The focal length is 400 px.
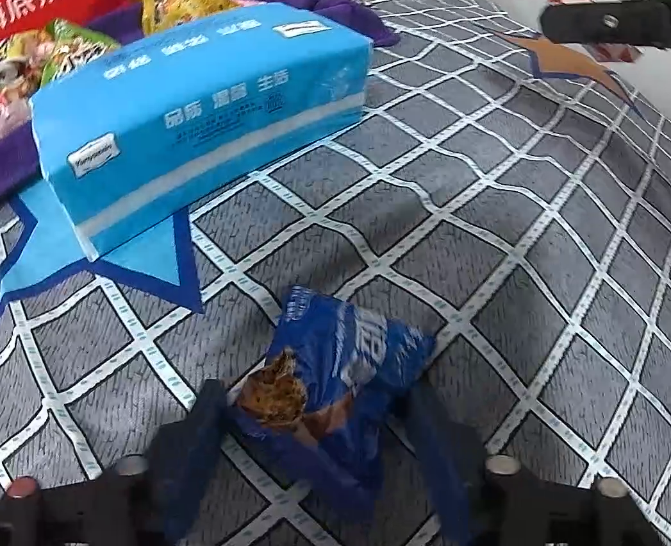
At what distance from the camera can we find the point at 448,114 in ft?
0.732

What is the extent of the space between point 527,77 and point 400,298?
255mm

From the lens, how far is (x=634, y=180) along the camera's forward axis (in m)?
0.202

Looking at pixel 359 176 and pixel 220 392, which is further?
pixel 359 176

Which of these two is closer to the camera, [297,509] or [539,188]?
[297,509]

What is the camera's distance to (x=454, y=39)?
0.307m

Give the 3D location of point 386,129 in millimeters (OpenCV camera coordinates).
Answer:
(29, -80, 208)

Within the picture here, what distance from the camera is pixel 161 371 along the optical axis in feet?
0.403

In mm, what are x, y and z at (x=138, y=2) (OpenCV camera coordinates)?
(-198, -283, 298)

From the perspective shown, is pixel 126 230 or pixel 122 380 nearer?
pixel 122 380

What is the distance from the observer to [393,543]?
95 millimetres

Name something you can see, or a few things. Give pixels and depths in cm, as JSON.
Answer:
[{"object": "dark blue snack packet", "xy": [336, 389], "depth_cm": 10.3}, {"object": "checked grey bedspread", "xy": [516, 228], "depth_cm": 16.3}, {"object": "blue tissue pack", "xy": [202, 113], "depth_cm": 13.8}]

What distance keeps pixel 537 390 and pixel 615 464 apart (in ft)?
0.160

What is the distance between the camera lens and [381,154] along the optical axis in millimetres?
195

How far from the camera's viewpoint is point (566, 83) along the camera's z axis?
0.273m

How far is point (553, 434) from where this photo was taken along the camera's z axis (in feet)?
0.379

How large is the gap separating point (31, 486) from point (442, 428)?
9.8 cm

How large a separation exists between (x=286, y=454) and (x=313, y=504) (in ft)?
0.059
